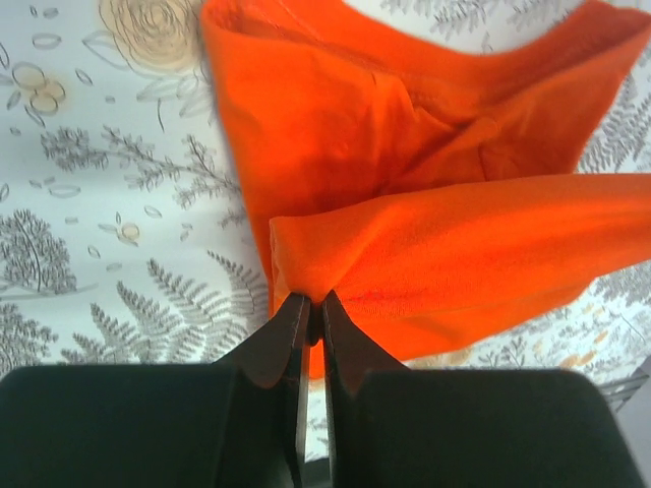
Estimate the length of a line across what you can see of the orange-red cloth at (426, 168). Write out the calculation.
True size ≈ 18.3 cm
Edges: (426, 42), (426, 354)
Size in pixels = 354 - 42 = 312 px
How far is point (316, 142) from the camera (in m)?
0.189
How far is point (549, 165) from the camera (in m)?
0.244
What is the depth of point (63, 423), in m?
0.031
